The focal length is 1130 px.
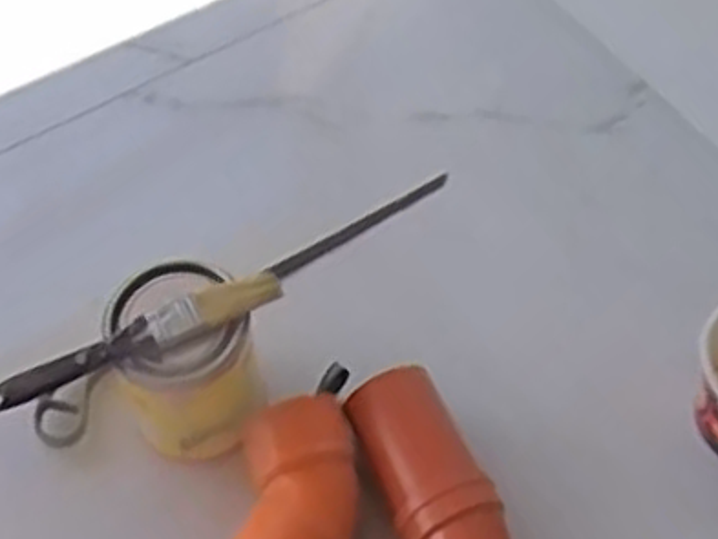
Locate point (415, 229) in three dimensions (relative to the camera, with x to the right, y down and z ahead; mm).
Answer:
(41, -29, 824)

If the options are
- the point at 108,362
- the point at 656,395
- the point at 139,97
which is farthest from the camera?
the point at 139,97

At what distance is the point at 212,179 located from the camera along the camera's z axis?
874mm

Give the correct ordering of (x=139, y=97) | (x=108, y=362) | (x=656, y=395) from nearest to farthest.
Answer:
(x=108, y=362) → (x=656, y=395) → (x=139, y=97)

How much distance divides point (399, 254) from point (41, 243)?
273 millimetres

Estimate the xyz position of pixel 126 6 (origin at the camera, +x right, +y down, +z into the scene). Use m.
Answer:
(-0.271, -0.307, 1.305)

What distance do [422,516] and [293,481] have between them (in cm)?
7.6

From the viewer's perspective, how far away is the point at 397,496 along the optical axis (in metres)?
0.648

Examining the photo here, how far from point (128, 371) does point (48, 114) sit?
1.060 ft

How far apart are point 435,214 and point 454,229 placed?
0.017 m

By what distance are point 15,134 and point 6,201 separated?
54 mm

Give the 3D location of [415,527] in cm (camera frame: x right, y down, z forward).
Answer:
(3.1, 14.2, 63.0)

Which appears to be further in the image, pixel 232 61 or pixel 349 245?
pixel 232 61

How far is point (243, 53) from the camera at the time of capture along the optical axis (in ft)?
3.099

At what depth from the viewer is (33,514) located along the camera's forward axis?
71.0cm

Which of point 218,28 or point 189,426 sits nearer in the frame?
point 189,426

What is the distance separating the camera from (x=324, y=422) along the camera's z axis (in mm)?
664

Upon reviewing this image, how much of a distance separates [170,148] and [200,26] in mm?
120

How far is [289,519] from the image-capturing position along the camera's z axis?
635 mm

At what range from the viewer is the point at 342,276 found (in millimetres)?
810

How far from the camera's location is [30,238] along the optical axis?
2.812ft

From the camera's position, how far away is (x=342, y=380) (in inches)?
27.97
